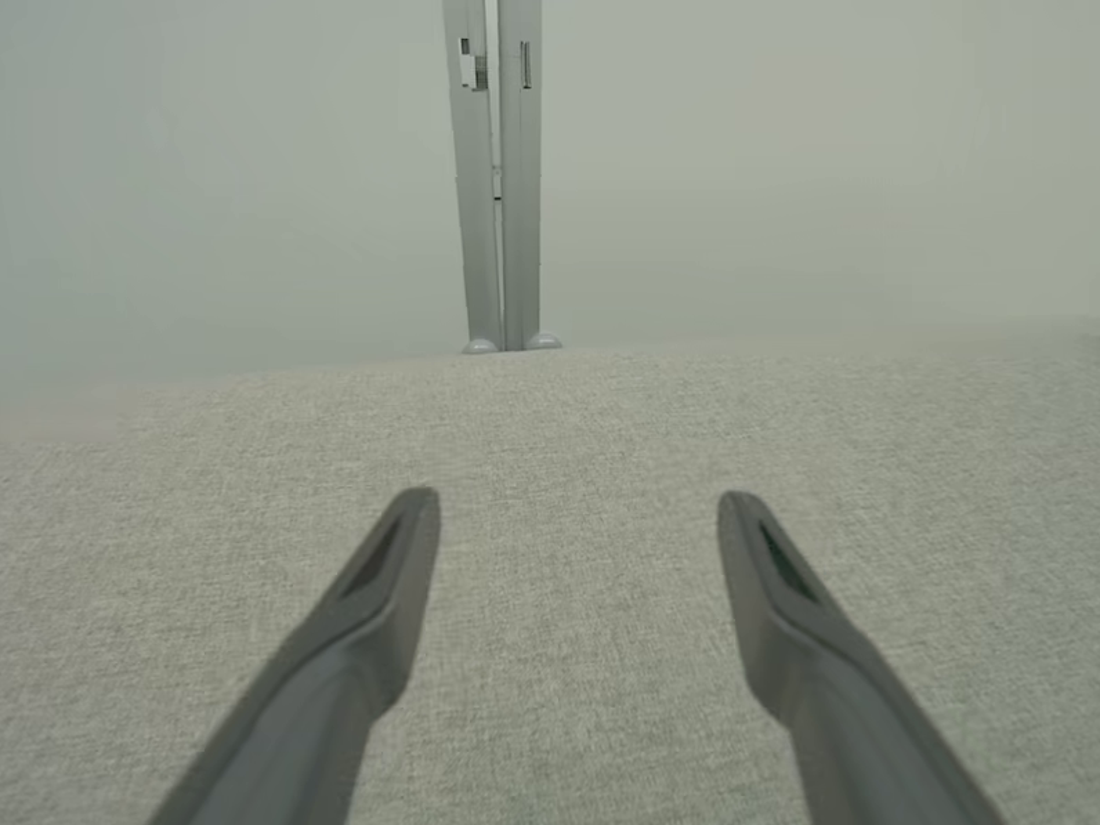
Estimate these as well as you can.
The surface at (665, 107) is 73 millimetres above the table.
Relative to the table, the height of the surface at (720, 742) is 0 millimetres.
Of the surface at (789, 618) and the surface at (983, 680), the surface at (983, 680) is lower.
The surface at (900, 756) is 90 millimetres above the table.
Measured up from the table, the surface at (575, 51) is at 117 millimetres.
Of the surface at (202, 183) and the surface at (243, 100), the surface at (243, 100) is higher.
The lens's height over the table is 150 millimetres.
